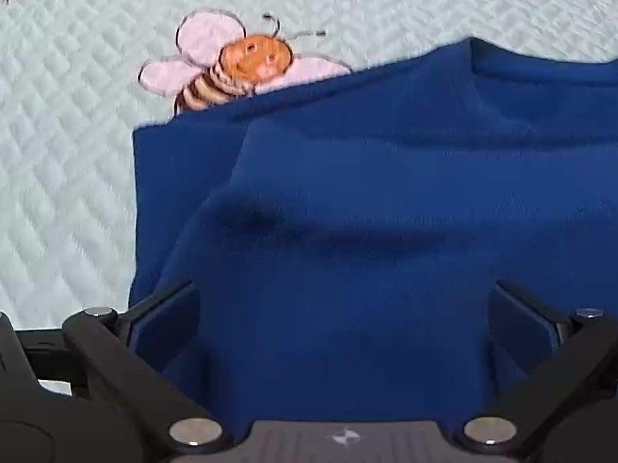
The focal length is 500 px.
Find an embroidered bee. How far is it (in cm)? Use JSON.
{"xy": [221, 65], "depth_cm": 30.6}
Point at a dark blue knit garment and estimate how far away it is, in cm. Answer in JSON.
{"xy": [344, 225], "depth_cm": 20.2}
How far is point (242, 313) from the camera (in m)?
0.182
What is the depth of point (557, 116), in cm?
27.1
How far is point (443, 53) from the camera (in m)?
0.281
